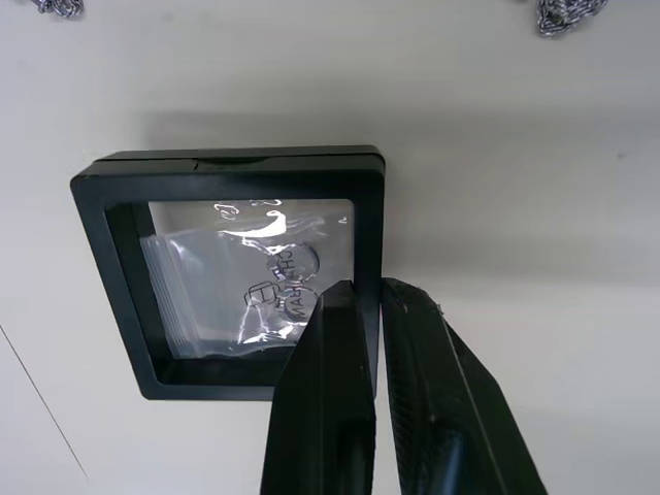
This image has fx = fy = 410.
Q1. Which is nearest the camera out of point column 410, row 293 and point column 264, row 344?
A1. point column 410, row 293

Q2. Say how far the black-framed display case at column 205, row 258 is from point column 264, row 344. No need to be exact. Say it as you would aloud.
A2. thirty-one millimetres

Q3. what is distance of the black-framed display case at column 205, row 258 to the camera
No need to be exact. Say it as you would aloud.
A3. one hundred eight millimetres

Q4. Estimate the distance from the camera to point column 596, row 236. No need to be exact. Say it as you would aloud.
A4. one hundred eight millimetres

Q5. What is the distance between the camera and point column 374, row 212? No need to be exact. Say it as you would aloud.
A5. eighty-nine millimetres

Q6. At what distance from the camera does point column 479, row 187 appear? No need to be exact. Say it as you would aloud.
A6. one hundred six millimetres

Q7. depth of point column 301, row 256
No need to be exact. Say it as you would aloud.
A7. one hundred four millimetres

